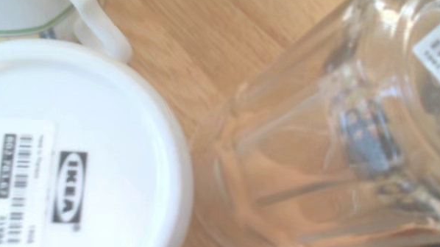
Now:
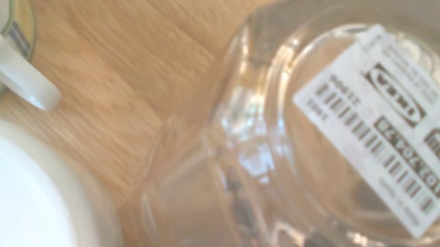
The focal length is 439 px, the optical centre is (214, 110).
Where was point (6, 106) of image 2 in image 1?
hidden
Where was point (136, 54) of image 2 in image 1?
[194, 24]
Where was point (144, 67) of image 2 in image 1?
[201, 38]
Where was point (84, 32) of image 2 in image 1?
[148, 1]
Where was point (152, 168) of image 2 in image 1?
[206, 129]
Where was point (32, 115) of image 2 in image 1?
hidden
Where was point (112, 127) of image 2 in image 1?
[170, 89]
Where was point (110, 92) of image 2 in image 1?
[170, 57]
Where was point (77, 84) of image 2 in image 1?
[141, 48]
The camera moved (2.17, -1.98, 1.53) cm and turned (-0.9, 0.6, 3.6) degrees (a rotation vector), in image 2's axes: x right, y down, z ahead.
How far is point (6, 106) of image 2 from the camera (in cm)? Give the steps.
Match in image 1: hidden, so can't triangulate
Depth ≈ 19.0 cm
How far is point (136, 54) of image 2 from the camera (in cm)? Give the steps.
Match in image 1: (194, 24)
Lens distortion: small
Without the rotation = (194, 24) rotated by (0.9, -0.6, -3.6) degrees = (184, 18)
Shift in x = 184 - 136 = 48 px
Pixels from centre = 184 - 214 = -30 px
Depth = (focal length * move right - pixels from centre * move ahead) / shift = (439 * 2.17 - (-30) * 1.53) / 48 = (952.63 - (-45.9)) / 48 = 998.53 / 48 = 20.8 cm
